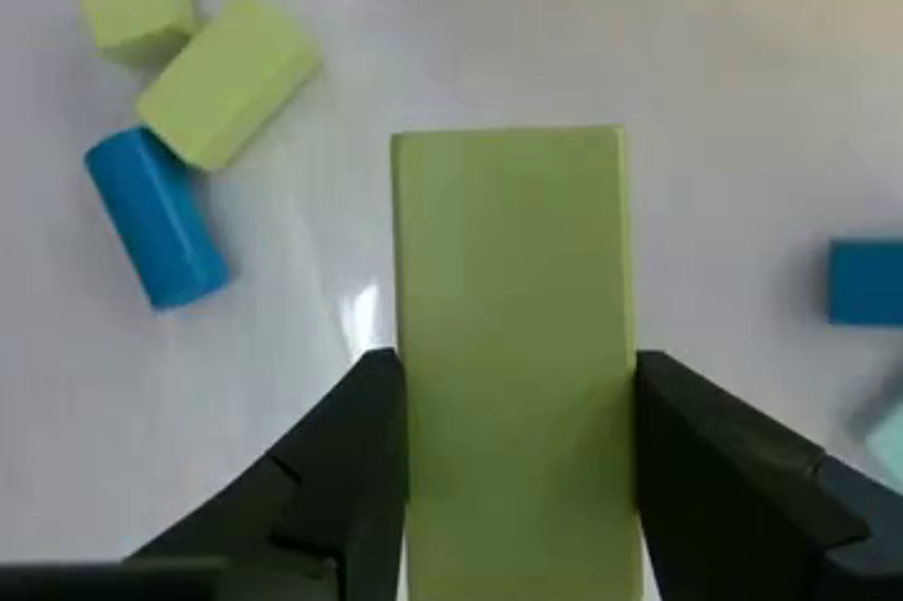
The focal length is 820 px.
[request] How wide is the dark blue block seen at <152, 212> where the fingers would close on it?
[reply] ~29 mm
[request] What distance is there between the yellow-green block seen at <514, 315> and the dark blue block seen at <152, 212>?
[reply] ~214 mm
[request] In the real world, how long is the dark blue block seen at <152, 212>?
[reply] ~65 mm
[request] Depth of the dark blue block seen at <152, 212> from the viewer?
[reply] ~286 mm
